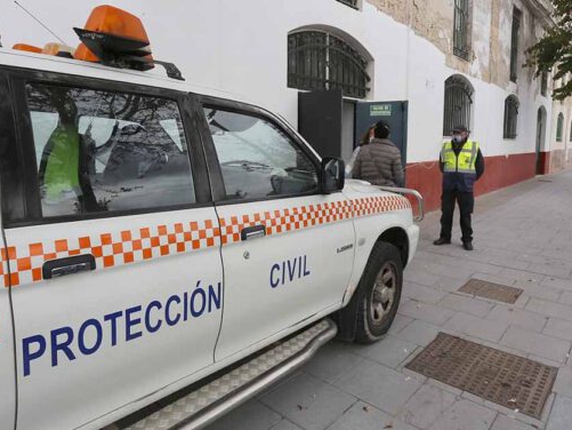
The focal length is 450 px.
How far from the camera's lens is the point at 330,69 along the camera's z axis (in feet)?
22.3

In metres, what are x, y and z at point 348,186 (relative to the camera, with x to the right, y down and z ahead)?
(0.44, -0.20, 3.24)

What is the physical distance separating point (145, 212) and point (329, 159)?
133 cm

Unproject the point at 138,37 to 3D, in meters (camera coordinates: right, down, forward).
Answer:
(-0.63, -0.76, 1.89)

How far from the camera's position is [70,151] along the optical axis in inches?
67.6

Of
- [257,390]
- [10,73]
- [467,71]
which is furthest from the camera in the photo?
[467,71]

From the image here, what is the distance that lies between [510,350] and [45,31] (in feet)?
14.5

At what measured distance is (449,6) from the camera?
32.7 feet

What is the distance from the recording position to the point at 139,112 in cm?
197

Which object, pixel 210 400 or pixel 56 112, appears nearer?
pixel 56 112

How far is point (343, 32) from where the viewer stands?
671 cm

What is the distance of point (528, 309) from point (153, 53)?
14.2 feet

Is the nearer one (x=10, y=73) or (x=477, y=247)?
(x=10, y=73)

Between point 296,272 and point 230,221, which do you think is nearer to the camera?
point 230,221

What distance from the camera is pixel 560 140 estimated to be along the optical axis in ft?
81.7

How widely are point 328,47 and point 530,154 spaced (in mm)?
15199

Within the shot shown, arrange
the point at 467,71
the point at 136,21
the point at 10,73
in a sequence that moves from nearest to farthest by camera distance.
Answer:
1. the point at 10,73
2. the point at 136,21
3. the point at 467,71

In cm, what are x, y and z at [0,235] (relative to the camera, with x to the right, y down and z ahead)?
(-92, 6, 140)

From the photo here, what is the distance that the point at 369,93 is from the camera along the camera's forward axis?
7.65 meters

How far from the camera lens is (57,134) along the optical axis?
1.68m

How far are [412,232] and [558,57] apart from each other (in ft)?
49.0

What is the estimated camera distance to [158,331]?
5.96 feet

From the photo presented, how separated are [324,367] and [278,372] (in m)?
0.92
